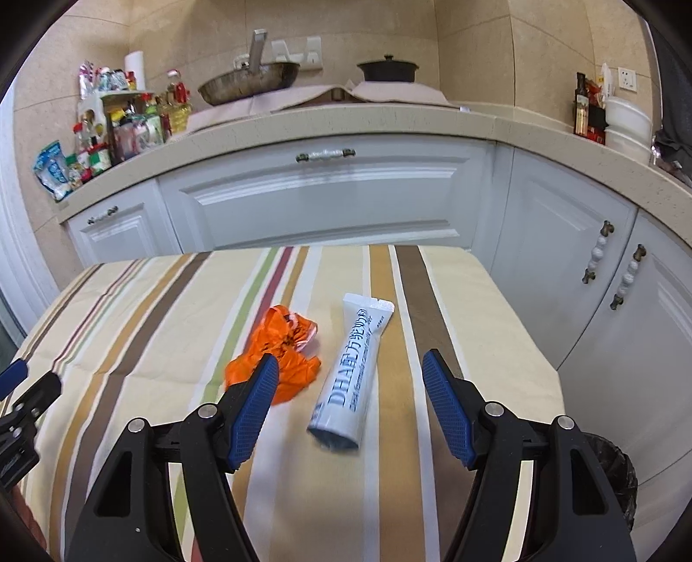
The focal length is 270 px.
Q1. What depth would a depth sensor at the camera report for point (434,329)?
A1. about 20.9 cm

Q2. What depth would a depth sensor at the camera report for point (360,320)?
A2. about 18.6 cm

Q3. What depth would a depth sensor at the camera report for point (163,331)?
A3. about 22.4 cm

